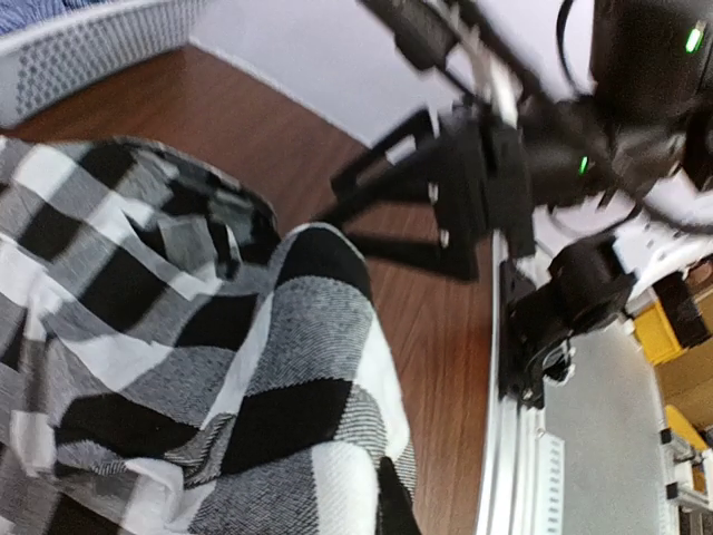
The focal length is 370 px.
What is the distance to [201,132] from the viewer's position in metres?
0.32

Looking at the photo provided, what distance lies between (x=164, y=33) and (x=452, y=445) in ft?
1.67

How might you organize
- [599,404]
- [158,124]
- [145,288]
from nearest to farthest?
1. [145,288]
2. [158,124]
3. [599,404]

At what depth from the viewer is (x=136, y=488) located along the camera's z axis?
0.15 m

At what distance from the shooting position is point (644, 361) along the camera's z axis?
0.62m

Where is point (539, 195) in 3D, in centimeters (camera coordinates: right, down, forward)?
(8.5, -4.1, 16.8)

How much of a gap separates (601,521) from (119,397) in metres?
0.50

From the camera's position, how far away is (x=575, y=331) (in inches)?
13.67

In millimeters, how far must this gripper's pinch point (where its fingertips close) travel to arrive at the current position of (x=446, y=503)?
216

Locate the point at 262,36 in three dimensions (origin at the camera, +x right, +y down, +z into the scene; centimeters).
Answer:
(-14.0, -32.8, 42.2)

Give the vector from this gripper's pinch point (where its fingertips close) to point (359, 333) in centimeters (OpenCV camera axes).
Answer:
(-0.3, -3.9, 0.1)

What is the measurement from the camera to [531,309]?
15.15 inches

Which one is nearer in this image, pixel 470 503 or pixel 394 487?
pixel 394 487

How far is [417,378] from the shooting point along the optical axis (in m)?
0.31

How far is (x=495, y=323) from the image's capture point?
407mm

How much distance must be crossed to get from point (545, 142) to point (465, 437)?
25.1 centimetres

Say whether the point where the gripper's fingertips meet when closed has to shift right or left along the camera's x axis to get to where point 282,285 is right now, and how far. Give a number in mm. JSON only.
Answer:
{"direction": "left", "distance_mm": 25}

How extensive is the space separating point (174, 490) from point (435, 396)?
8.76 inches

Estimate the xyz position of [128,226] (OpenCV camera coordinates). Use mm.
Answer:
(-166, -36, 225)

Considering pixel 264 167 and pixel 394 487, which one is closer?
pixel 394 487

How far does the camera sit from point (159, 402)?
16.9 cm

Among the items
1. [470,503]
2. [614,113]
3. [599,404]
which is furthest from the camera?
[599,404]

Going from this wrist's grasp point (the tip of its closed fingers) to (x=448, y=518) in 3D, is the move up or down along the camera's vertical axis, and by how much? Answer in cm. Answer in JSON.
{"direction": "down", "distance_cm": 13.7}

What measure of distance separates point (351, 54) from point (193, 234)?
335 mm

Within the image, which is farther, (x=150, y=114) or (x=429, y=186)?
(x=150, y=114)

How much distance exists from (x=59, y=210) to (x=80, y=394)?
0.435 feet

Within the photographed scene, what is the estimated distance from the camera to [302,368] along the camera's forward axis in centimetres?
8.3
